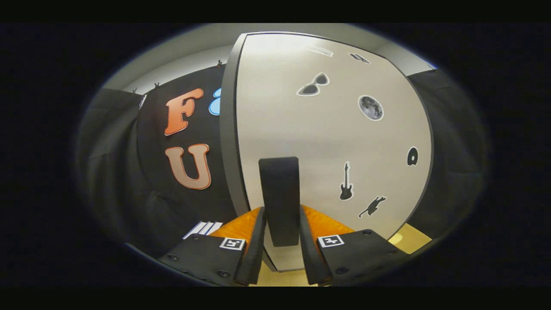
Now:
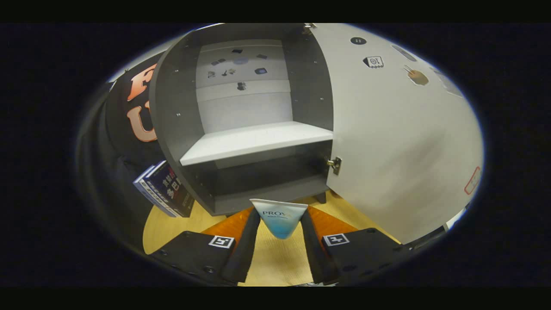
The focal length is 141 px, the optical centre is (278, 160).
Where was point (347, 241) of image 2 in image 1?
on the gripper
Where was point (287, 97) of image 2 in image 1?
hidden
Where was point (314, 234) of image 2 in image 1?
on the gripper
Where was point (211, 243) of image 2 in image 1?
on the gripper
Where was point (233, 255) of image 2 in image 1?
on the gripper
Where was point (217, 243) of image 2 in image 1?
on the gripper
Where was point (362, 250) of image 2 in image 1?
on the gripper
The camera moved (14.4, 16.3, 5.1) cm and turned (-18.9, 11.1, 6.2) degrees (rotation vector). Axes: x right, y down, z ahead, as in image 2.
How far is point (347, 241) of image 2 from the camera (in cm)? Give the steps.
Same point in image 1: it moves with the camera, so can't triangulate
Estimated depth ~ 6.4 cm
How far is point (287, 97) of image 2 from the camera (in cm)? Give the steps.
Same point in image 1: hidden, so can't triangulate
Estimated depth ~ 58.0 cm
